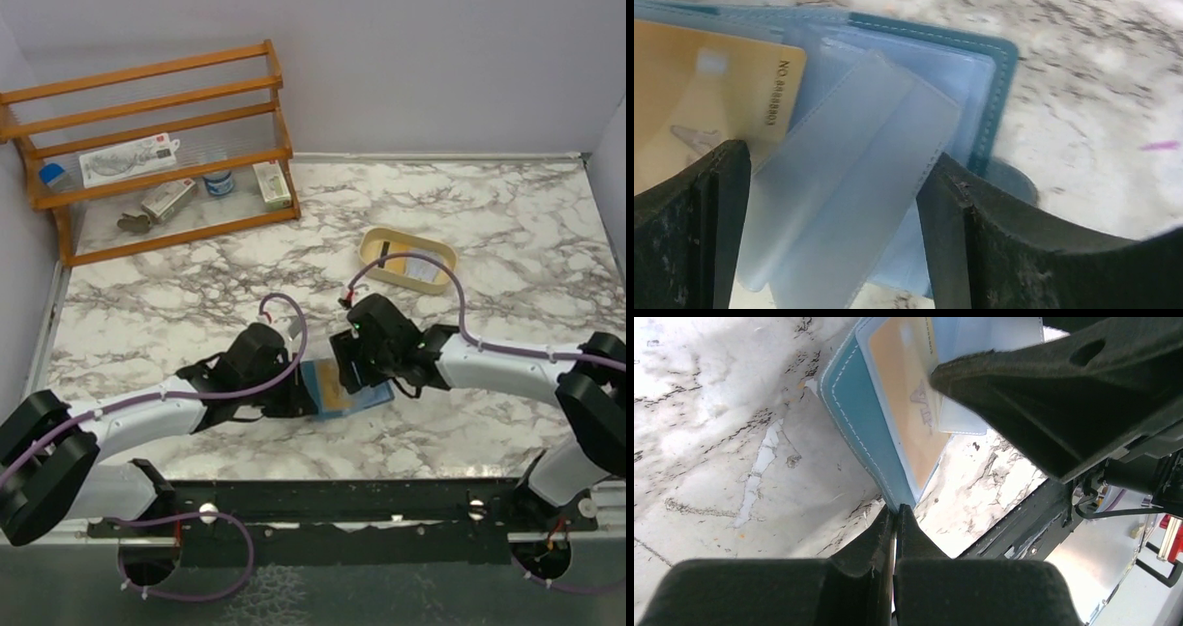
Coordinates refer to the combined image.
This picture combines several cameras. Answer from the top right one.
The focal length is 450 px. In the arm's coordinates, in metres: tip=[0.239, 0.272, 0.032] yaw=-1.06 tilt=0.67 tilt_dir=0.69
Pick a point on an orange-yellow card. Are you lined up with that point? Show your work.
Orange-yellow card: pixel (694, 101)
Spot straight below the gripper: (830, 150)
Error right in the image ≈ -0.040 m
Error up in the image ≈ 0.019 m
Image right, in the arm's axes = (cos(yaw), sin(yaw)) = (cos(-1.06), sin(-1.06)) = (0.489, -0.872)
Image up, in the arm's axes = (-sin(yaw), cos(yaw)) = (0.872, 0.489)
Move = error right * image right + error up * image up = -0.040 * (0.489, -0.872) + 0.019 * (0.872, 0.489) = (-0.003, 0.044) m
Target = tip + move = (0.239, 0.272) + (-0.003, 0.044) = (0.236, 0.316) m
Length of the move = sqrt((-0.003)^2 + 0.044^2) = 0.044 m
Lined up (within 0.02 m)? 0.044 >= 0.02, so no
